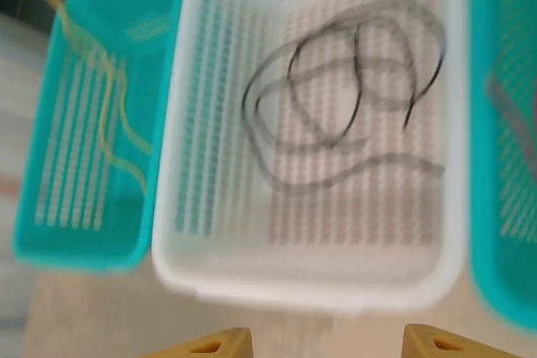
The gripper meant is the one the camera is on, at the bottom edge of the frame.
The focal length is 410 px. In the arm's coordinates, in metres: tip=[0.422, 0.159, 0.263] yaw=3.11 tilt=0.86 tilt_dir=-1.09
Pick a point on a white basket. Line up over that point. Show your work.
White basket: pixel (306, 282)
Where the gripper would land: (497, 315)
Error right in the image ≈ -0.102 m
Error up in the image ≈ 0.023 m
Image right, in the arm's axes = (cos(yaw), sin(yaw)) = (cos(3.11), sin(3.11)) = (-1.000, 0.032)
Image up, in the arm's axes = (-sin(yaw), cos(yaw)) = (-0.032, -1.000)
Move = error right × image right + error up × image up = -0.102 × (-1.000, 0.032) + 0.023 × (-0.032, -1.000) = (0.101, -0.026) m
Goal = tip + move = (0.422, 0.159) + (0.101, -0.026) = (0.523, 0.133) m
Length of the move = √(0.101² + (-0.026)²) = 0.104 m
Lined up to begin with (within 0.02 m)? 0.104 ≥ 0.02, so no
